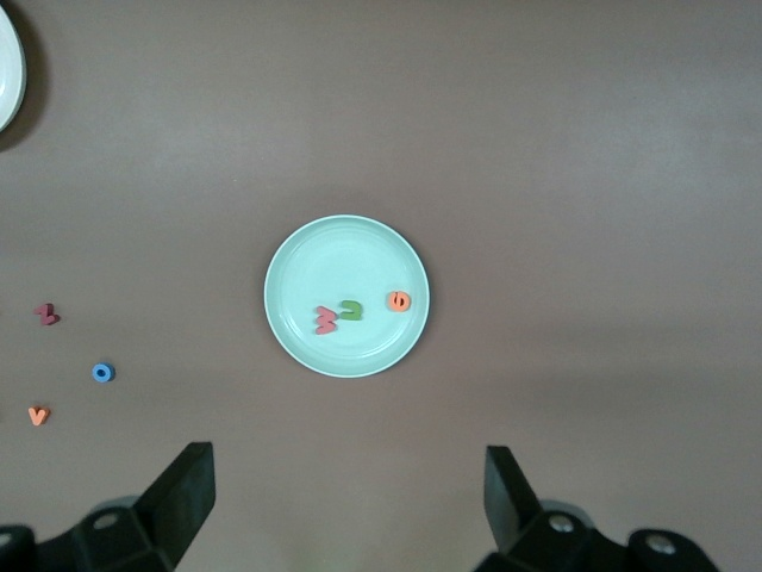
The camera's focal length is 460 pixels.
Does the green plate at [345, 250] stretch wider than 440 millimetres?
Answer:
No.
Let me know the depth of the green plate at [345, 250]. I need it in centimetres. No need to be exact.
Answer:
About 56 centimetres.
